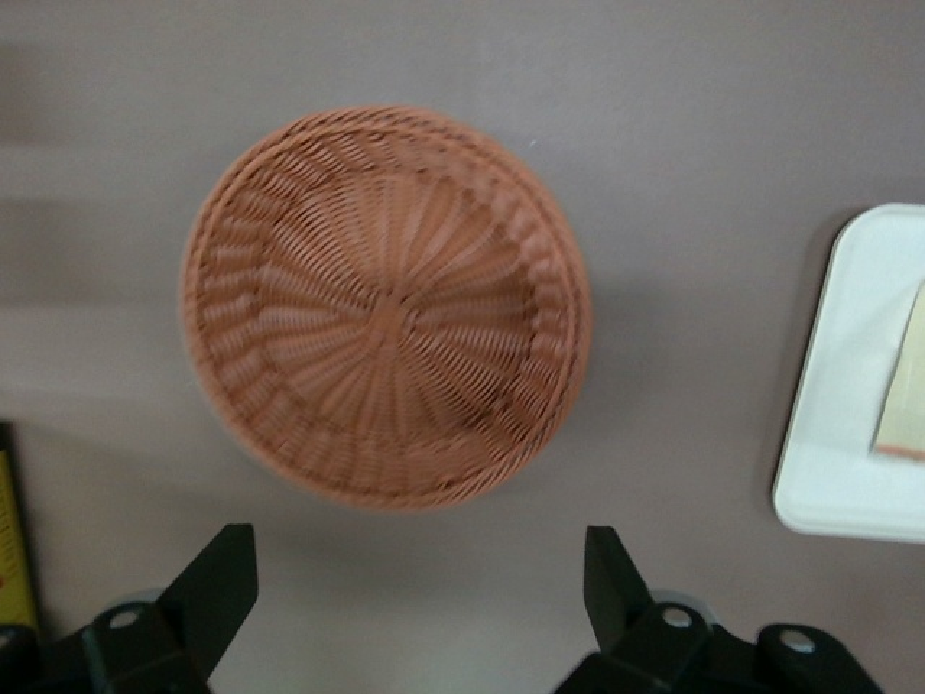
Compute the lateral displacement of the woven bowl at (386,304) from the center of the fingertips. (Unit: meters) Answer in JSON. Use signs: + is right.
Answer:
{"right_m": -0.048}
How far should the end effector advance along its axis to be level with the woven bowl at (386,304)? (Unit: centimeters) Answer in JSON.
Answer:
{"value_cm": 28.2}
